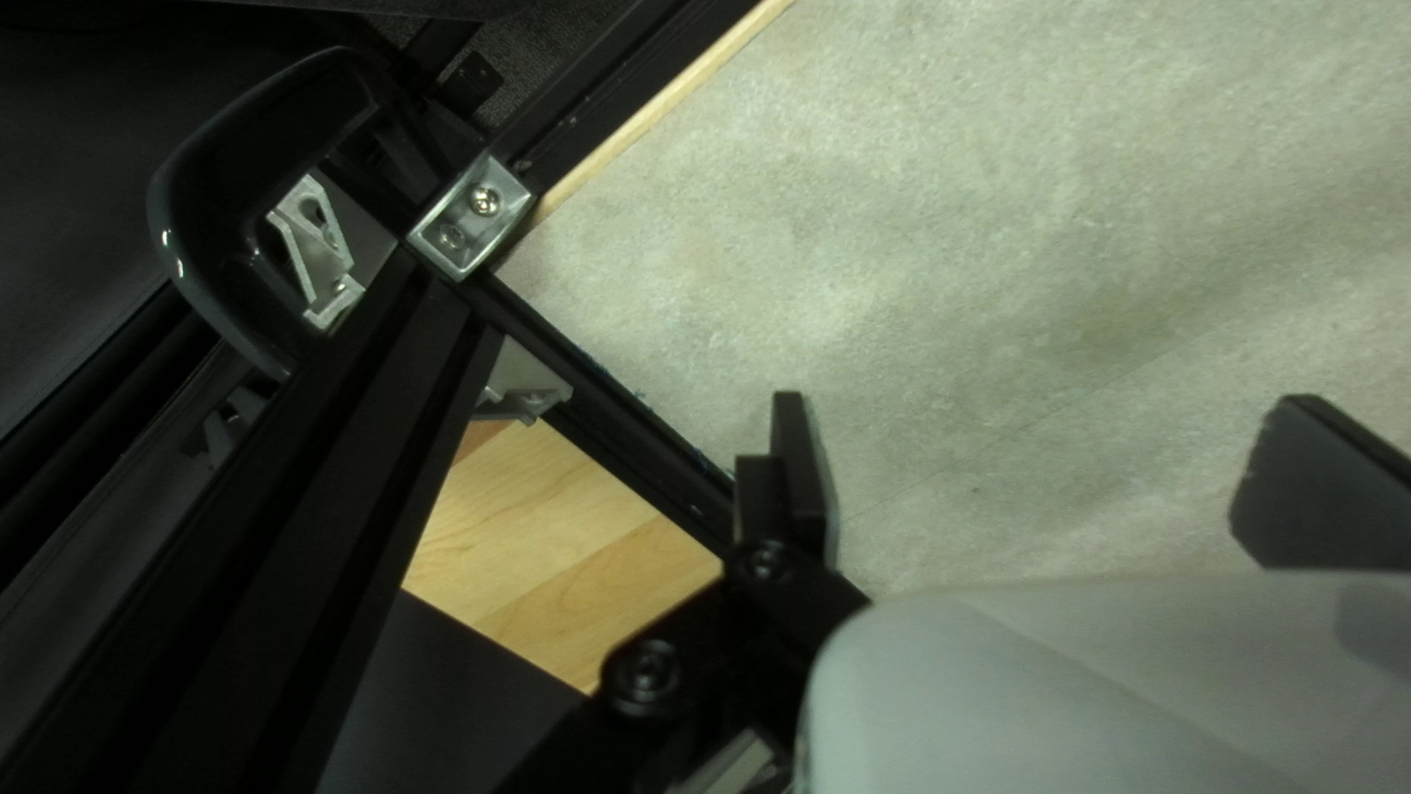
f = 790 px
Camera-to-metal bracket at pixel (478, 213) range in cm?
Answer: 23.1 centimeters
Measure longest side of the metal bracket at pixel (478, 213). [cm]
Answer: 3.4 centimeters
